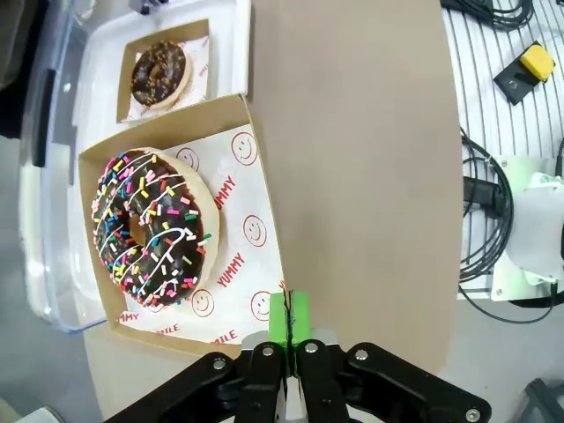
| depth of the brown cardboard box located at (232, 291) | 20 cm. |
| proximity winner the spot at pixel (135, 233) vs the spot at pixel (324, 100) | The spot at pixel (135, 233). |
| the spot at pixel (58, 20) vs the spot at pixel (468, 15) farther | The spot at pixel (468, 15). |
